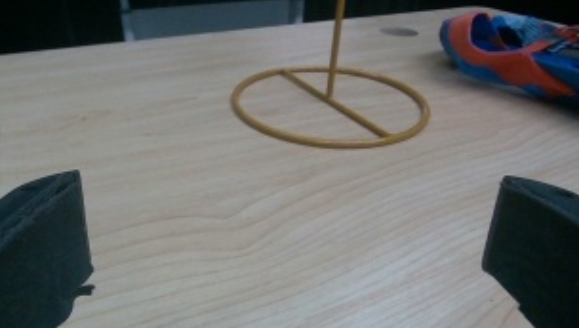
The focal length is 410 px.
farther from lens, pixel (320, 102) or pixel (442, 254):
Pixel (320, 102)
depth at pixel (389, 109):
34.5 cm
pixel (442, 254) → pixel (389, 109) length:
16.7 cm
